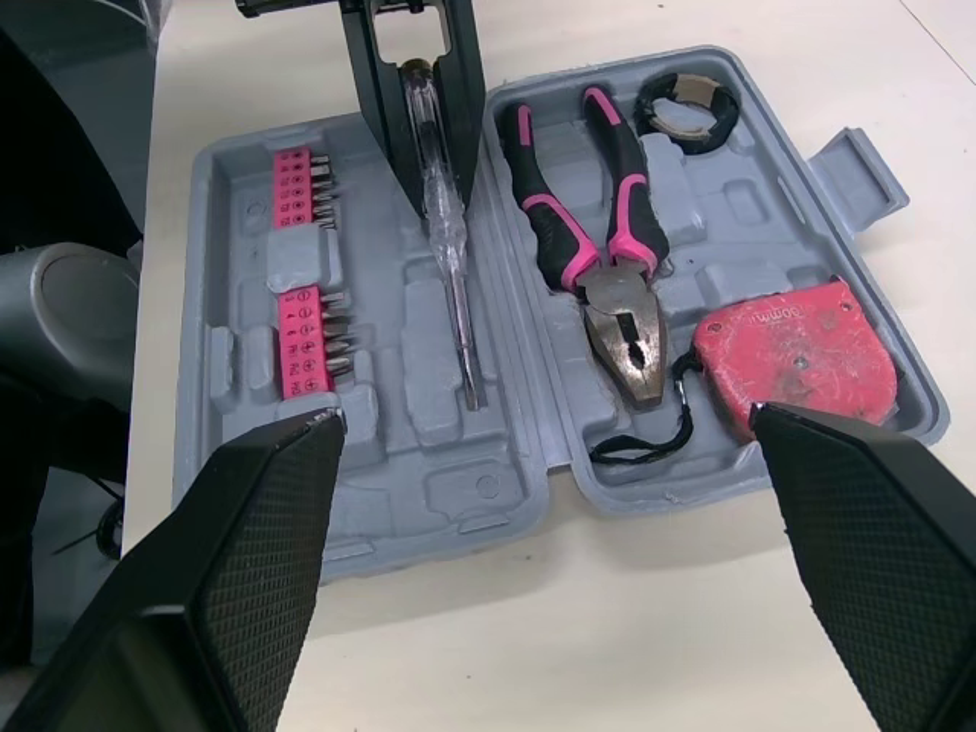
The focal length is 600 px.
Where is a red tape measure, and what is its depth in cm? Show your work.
Location: (792, 345)
Opposite edges: (712, 385), (883, 345)
Size in the image = sqrt((883 - 712)^2 + (385 - 345)^2) = 176 px
Real size: about 6.0 cm
Distance = focal length * real size / size in the image = 600 * 6.0 / 176 = 20.5 cm
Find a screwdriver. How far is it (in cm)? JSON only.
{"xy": [443, 227], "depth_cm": 22.5}
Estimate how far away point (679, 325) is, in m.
0.220
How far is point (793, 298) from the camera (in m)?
0.208
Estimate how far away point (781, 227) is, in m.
0.240
